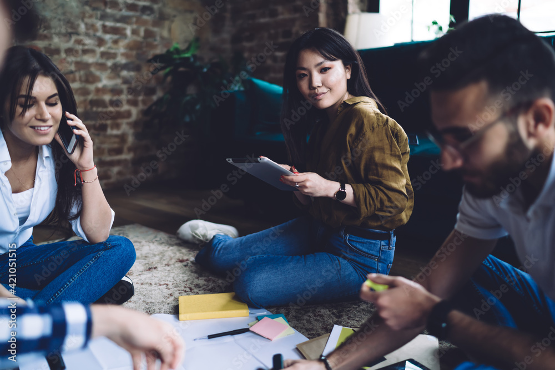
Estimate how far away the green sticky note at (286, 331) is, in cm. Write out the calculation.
Edges: (280, 316), (280, 338)
Physical size parallel to the image plane ≈ 6.1 cm
Size in pixels = 338 - 316 = 22 px
Focal length ≈ 410 px
Distance from the camera = focal length · physical size / size in pixels = 410 · 6.1 / 22 = 113.7 cm
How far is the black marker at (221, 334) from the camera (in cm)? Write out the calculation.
Edges: (194, 339), (249, 329)
Physical size parallel to the image plane ≈ 15.7 cm
Size in pixels = √((249 - 194)² + (339 - 329)²) = 56 px
Distance from the camera = focal length · physical size / size in pixels = 410 · 15.7 / 56 = 114.9 cm
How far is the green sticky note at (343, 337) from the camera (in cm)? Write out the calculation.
Edges: (335, 347), (354, 330)
Physical size parallel to the image plane ≈ 6.9 cm
Size in pixels = √((354 - 335)² + (347 - 330)²) = 25 px
Distance from the camera = focal length · physical size / size in pixels = 410 · 6.9 / 25 = 113.2 cm
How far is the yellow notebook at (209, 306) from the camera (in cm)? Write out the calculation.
Edges: (178, 309), (246, 304)
Physical size parallel to the image plane ≈ 21.5 cm
Size in pixels = √((246 - 178)² + (309 - 304)²) = 68 px
Distance from the camera = focal length · physical size / size in pixels = 410 · 21.5 / 68 = 129.6 cm
